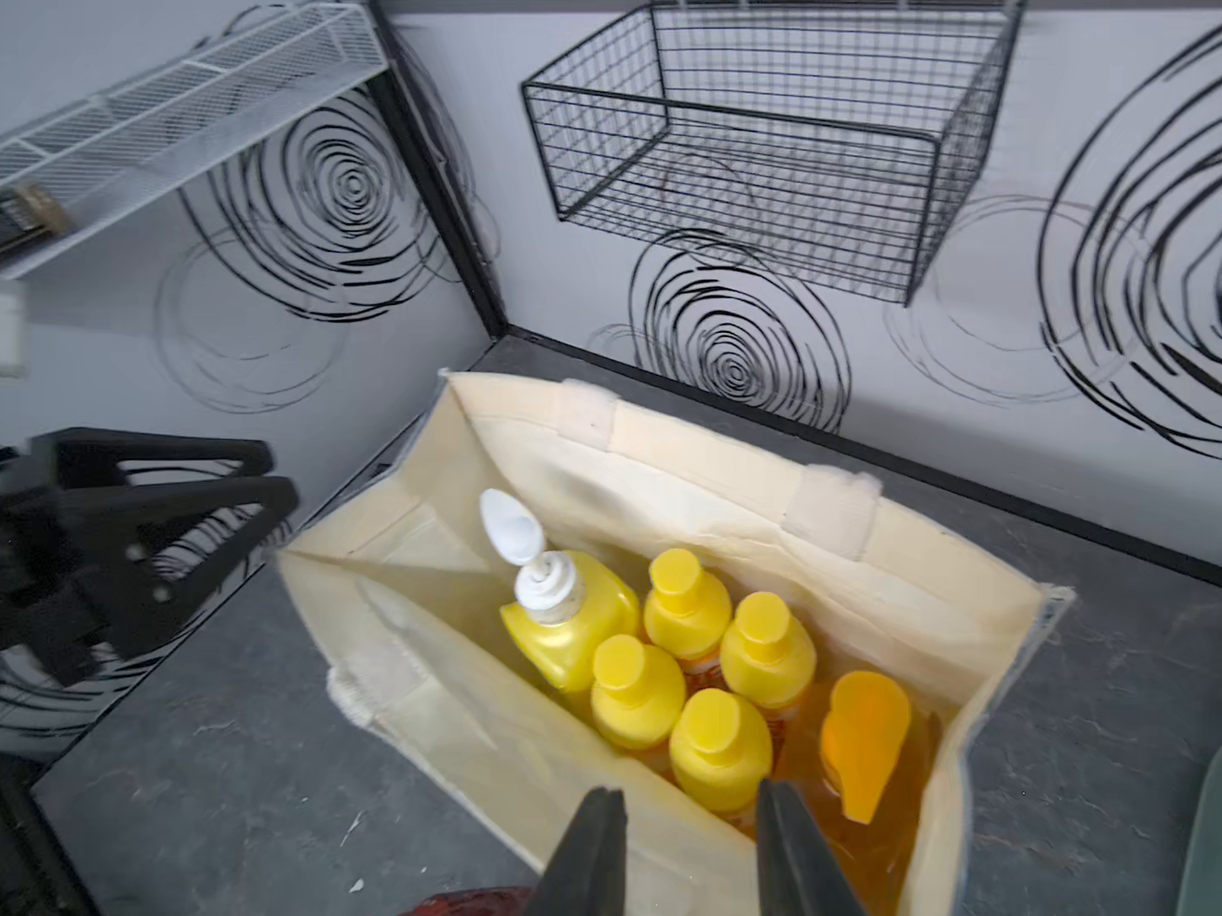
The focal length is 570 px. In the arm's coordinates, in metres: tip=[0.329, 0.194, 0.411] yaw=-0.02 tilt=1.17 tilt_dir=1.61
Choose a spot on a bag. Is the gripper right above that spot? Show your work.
Bag: pixel (635, 483)
Going straight down, the gripper lands at: (747, 912)
Gap right in the picture ~ -0.054 m
Gap up in the picture ~ 0.196 m
Picture right, in the arm's axes = (cos(yaw), sin(yaw)) = (cos(-0.02), sin(-0.02)) = (1.000, -0.020)
Picture up, in the arm's axes = (-sin(yaw), cos(yaw)) = (0.020, 1.000)
Move = gap right * picture right + gap up * picture up = -0.054 * (1.000, -0.020) + 0.196 * (0.020, 1.000) = (-0.050, 0.197) m
Goal = tip + move = (0.329, 0.194) + (-0.050, 0.197) = (0.279, 0.391) m
Length of the move = sqrt((-0.050)**2 + 0.197**2) = 0.203 m
Lined up (within 0.02 m)? 0.203 >= 0.02, so no
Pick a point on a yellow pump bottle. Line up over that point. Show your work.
Yellow pump bottle: pixel (685, 606)
Going straight down, the gripper lands at: (747, 912)
Gap right in the picture ~ -0.028 m
Gap up in the picture ~ 0.133 m
Picture right, in the arm's axes = (cos(yaw), sin(yaw)) = (cos(-0.02), sin(-0.02)) = (1.000, -0.020)
Picture up, in the arm's axes = (-sin(yaw), cos(yaw)) = (0.020, 1.000)
Move = gap right * picture right + gap up * picture up = -0.028 * (1.000, -0.020) + 0.133 * (0.020, 1.000) = (-0.025, 0.134) m
Goal = tip + move = (0.329, 0.194) + (-0.025, 0.134) = (0.304, 0.328) m
Length of the move = sqrt((-0.025)**2 + 0.134**2) = 0.136 m
Lined up before moving (within 0.02 m)? 0.136 >= 0.02, so no
